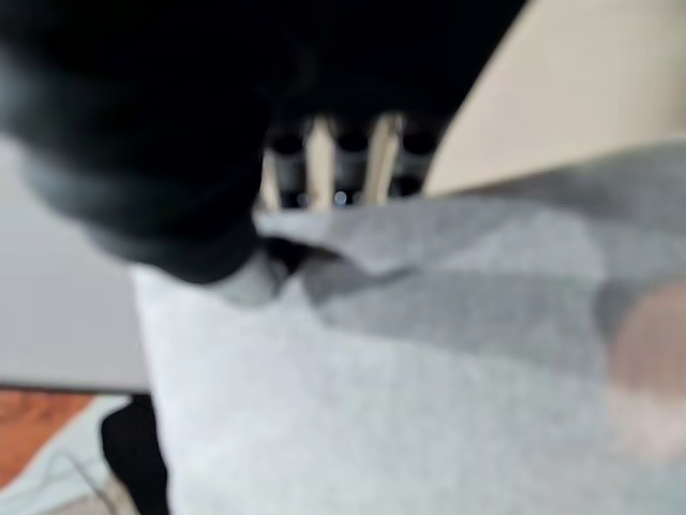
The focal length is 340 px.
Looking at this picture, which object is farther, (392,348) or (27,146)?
(392,348)

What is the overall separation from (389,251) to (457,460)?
2.46 inches

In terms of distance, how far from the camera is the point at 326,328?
0.347 ft

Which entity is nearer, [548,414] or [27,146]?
[27,146]

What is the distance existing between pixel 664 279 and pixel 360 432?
91 millimetres

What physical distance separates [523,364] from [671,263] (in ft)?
0.146

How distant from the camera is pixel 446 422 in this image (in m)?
0.097

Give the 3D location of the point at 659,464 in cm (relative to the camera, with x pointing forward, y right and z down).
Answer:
(8.6, 8.6, 4.9)

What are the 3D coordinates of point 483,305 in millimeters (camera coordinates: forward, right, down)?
(98, 45, 9)

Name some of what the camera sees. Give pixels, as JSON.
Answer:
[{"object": "grey cloth", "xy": [408, 354]}]

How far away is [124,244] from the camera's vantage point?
0.186ft

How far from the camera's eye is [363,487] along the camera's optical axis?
0.101 m

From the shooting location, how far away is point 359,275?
0.104m

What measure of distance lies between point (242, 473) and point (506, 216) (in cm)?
11.2

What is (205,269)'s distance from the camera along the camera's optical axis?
6.8cm

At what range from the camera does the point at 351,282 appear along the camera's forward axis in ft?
0.344

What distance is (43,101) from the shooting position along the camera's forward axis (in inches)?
1.50
